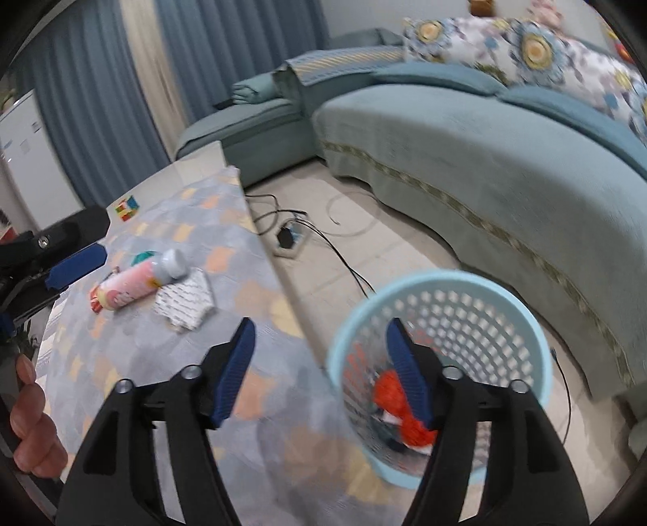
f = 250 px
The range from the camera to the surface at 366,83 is 1011 millimeters.
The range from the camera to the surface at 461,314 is 330 millimeters.
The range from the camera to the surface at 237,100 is 1454 millimeters.
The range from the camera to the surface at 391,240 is 856 millimeters.
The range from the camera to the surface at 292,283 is 815 millimeters.
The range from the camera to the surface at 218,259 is 324 millimeters.
